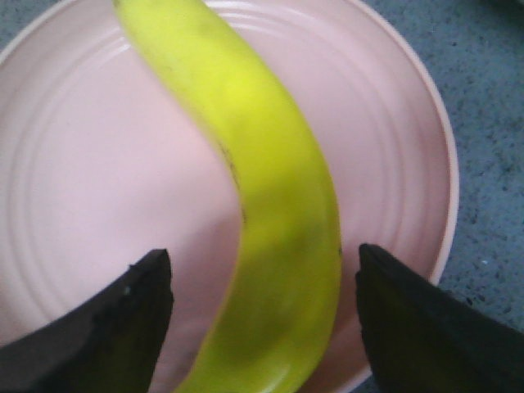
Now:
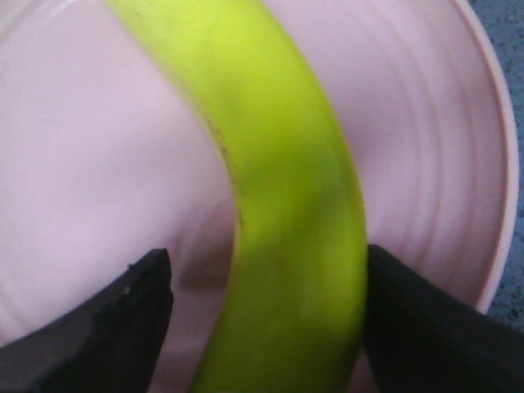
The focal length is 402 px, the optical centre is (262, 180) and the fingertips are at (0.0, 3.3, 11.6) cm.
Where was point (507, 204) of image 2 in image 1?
[450, 203]
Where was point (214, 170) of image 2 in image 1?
[224, 189]
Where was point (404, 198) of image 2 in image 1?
[375, 207]
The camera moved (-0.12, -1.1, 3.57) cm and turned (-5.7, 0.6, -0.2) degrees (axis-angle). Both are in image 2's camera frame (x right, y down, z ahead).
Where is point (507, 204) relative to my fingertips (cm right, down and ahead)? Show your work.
In image 1: (450, 203)
Lens distortion: small
Without the rotation = (450, 203) rotated by (5.7, -0.6, 0.2) degrees = (445, 164)
Shift in x = 445 - 507 = -62 px
Pixels from centre = 445 - 262 = 183 px
Depth = (focal length * move right - pixels from centre * move ahead) / shift = (402 * (-0.12) - 183 * 3.57) / (-62) = (-48.24 - 653.31) / (-62) = -701.55 / (-62) = 11.3 cm
Right of the camera = (x - centre x) * depth / focal length = (507 - 262) * 11.3 / 402 = 6.9 cm
Down from the camera = (y - centre y) * depth / focal length = (204 - 180) * 11.3 / 402 = 0.7 cm
Offset = (right, down, depth) - fingertips = (6.9, 0.7, 11.3) - (0.0, 3.3, 11.6) = (6.9, -2.6, -0.3) cm
Is that point where the fingertips would close? no
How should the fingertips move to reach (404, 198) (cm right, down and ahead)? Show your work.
In image 1: (375, 207)
Lens distortion: small
Without the rotation = (375, 207) rotated by (5.7, -0.6, 0.2) degrees = (370, 167)
Shift in x = 370 - 404 = -34 px
Pixels from centre = 370 - 262 = 108 px
Depth = (focal length * move right - pixels from centre * move ahead) / shift = (402 * (-0.12) - 108 * 3.57) / (-34) = (-48.24 - 385.56) / (-34) = -433.8 / (-34) = 12.8 cm
Right of the camera = (x - centre x) * depth / focal length = (404 - 262) * 12.8 / 402 = 4.5 cm
Down from the camera = (y - centre y) * depth / focal length = (198 - 180) * 12.8 / 402 = 0.6 cm
Offset = (right, down, depth) - fingertips = (4.5, 0.6, 12.8) - (0.0, 3.3, 11.6) = (4.5, -2.7, 1.2) cm
Is that point where the fingertips would close? no
